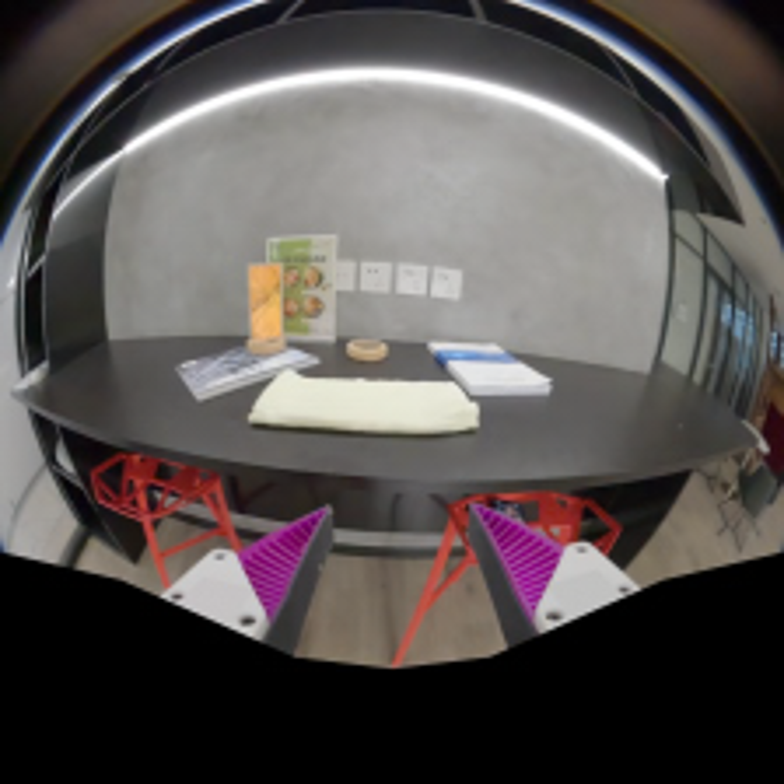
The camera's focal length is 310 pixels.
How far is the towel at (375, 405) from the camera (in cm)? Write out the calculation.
Actual span ≈ 37.3 cm
Endpoints: (261, 398), (478, 412)
Span in the image = √((478 - 261)² + (412 - 398)²) = 217 px
Depth = focal length · actual span / span in the image = 310 · 37.3 / 217 = 53.3 cm
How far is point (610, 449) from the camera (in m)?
0.434
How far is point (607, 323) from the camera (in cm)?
86.8
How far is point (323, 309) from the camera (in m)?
0.833
